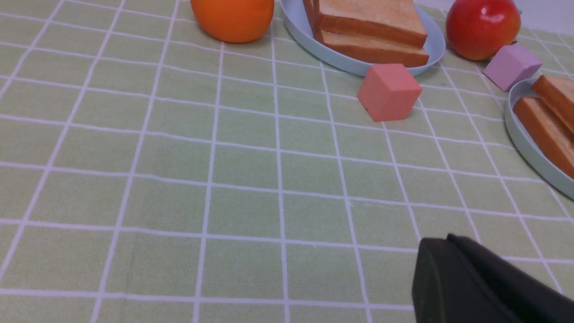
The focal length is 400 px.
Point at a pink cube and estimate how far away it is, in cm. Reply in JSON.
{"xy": [389, 90], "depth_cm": 33.2}
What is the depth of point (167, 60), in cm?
34.2
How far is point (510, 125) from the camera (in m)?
0.379
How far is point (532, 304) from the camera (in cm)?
8.6
